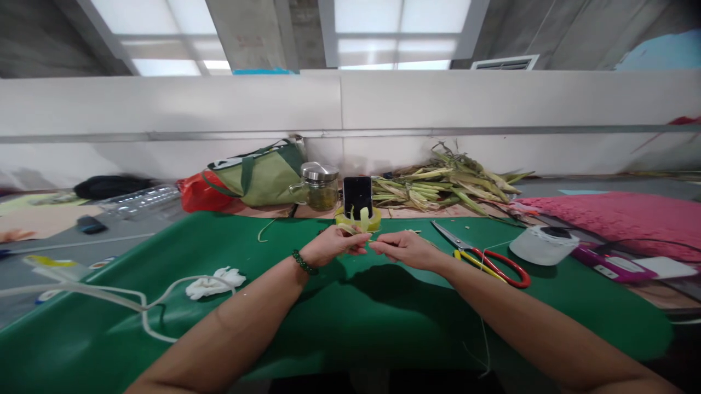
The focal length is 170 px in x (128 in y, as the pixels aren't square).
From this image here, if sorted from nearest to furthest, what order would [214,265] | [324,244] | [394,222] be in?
[324,244], [214,265], [394,222]

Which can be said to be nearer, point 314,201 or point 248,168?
point 248,168

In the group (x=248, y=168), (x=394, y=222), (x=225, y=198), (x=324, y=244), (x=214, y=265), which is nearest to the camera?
(x=324, y=244)

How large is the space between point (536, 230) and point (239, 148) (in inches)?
34.63

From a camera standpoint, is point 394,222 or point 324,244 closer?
point 324,244

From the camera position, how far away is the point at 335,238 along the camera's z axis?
0.279 meters

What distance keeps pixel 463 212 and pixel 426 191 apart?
0.140 meters

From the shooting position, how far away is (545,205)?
1.693ft

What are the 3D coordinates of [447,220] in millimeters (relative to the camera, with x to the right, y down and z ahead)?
(285, 81, 488)

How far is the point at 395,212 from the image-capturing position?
0.533 metres

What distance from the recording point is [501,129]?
62.5 cm

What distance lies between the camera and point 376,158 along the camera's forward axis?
2.398 feet

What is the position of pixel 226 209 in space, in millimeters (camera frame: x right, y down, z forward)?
(-420, 49, 591)

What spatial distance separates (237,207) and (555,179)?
4.711 ft

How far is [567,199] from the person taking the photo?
0.508m

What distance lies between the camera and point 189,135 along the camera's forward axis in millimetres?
600

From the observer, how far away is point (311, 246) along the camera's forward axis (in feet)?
0.857

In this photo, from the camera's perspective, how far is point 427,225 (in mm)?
463

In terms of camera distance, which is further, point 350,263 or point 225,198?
point 225,198

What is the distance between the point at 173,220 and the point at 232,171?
310mm

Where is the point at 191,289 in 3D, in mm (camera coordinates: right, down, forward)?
(-265, 202, 289)

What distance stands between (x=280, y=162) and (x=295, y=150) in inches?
4.56

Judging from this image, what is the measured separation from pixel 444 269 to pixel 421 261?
0.036 m
